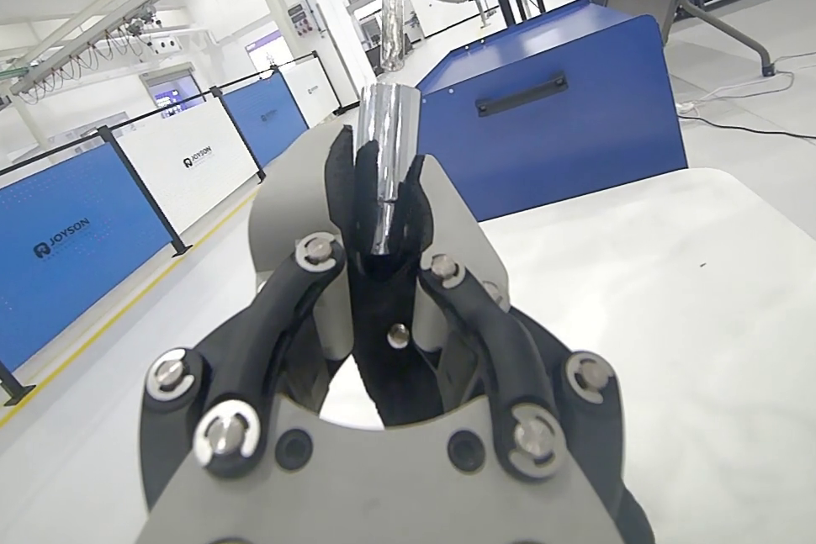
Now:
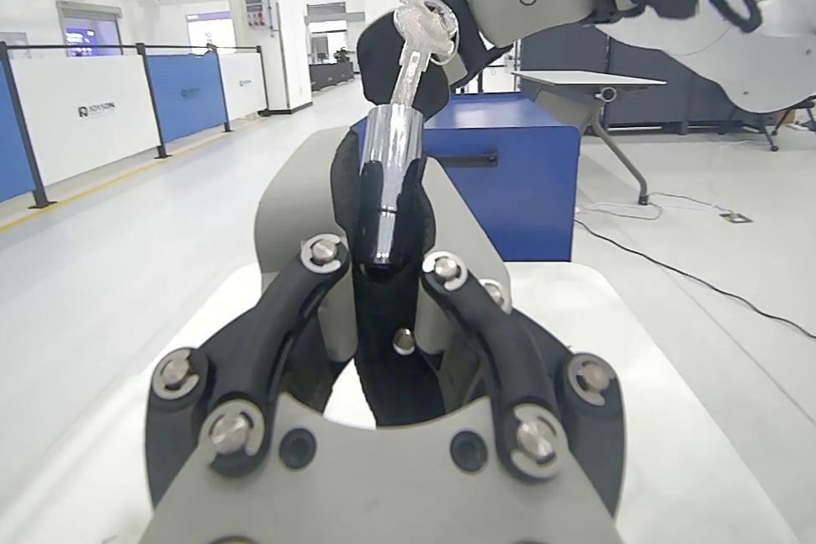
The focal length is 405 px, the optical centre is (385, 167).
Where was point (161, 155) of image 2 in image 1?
[263, 178]
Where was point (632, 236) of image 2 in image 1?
[765, 116]
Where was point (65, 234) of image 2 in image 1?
[207, 270]
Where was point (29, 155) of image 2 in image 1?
[159, 213]
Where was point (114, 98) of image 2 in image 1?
[209, 142]
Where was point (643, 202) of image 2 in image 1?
[768, 73]
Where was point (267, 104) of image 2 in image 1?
[339, 102]
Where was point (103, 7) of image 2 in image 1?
[176, 66]
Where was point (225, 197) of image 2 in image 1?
hidden
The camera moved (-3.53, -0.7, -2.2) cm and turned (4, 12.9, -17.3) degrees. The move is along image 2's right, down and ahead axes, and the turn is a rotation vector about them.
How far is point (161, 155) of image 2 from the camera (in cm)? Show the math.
In image 1: (263, 178)
Lens distortion: small
With the camera's turn undone = (263, 178) rotated by (-4, -12.9, 17.3) degrees = (154, 153)
Shift in x = 154 − 161 = -7 px, too small to triangulate
Depth ≈ 423.1 cm
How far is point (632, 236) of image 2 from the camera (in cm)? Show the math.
In image 1: (765, 116)
Lens distortion: too large to triangulate
Depth ≈ 202.1 cm
